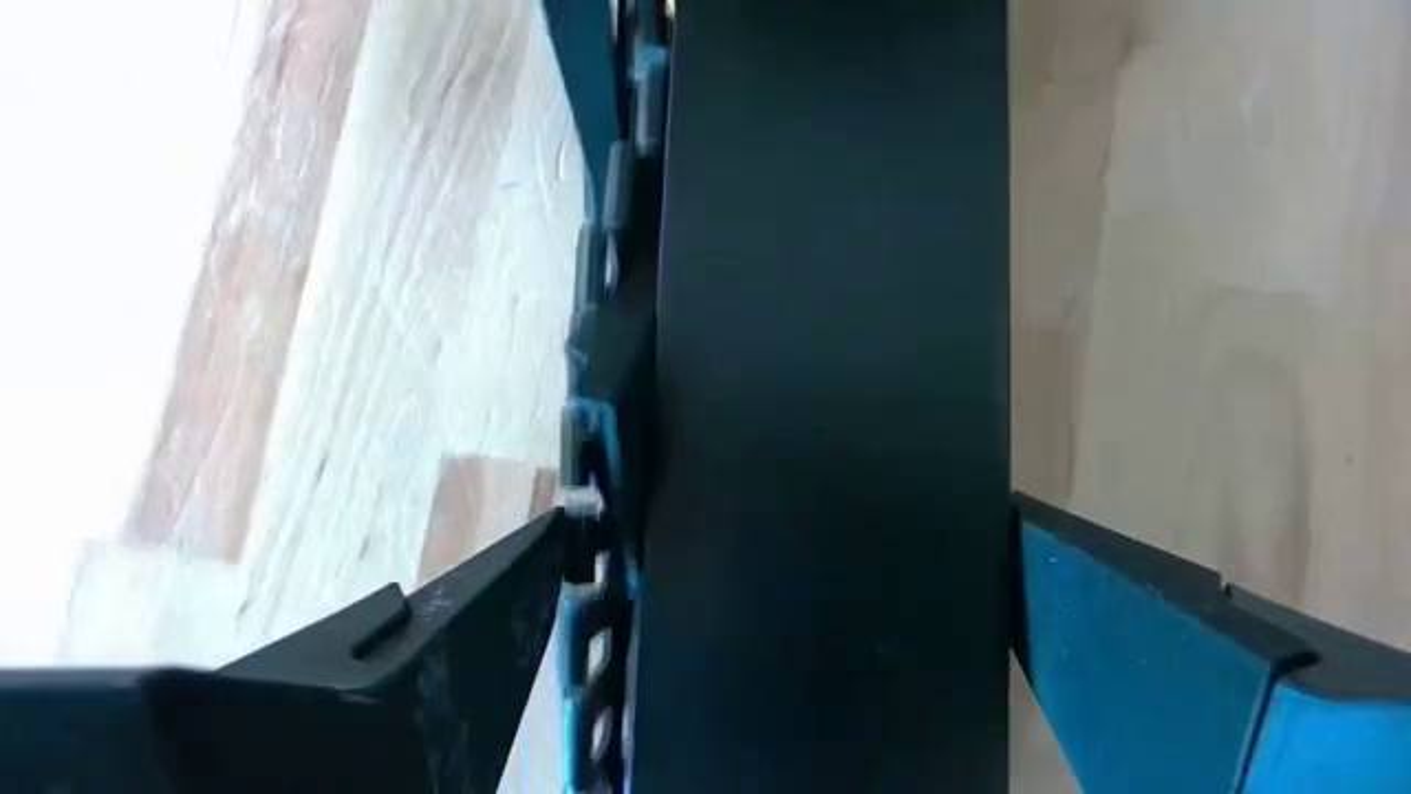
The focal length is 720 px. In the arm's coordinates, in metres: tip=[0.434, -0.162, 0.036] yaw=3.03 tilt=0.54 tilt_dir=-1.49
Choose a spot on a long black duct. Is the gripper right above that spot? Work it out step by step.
Long black duct: pixel (827, 331)
Where the gripper would land: (777, 527)
Offset right in the image ≈ 0.008 m
Offset up in the image ≈ 0.027 m
Image right, in the arm's axes = (cos(yaw), sin(yaw)) = (cos(3.03), sin(3.03)) = (-0.994, 0.111)
Image up, in the arm's axes = (-sin(yaw), cos(yaw)) = (-0.111, -0.994)
Move = offset right × image right + offset up × image up = 0.008 × (-0.994, 0.111) + 0.027 × (-0.111, -0.994) = (-0.011, -0.026) m
Goal = tip + move = (0.434, -0.162) + (-0.011, -0.026) = (0.423, -0.188) m
Distance to move = √((-0.011)² + (-0.026)²) = 0.028 m
Lined up (within 0.02 m)? 0.028 ≥ 0.02, so no
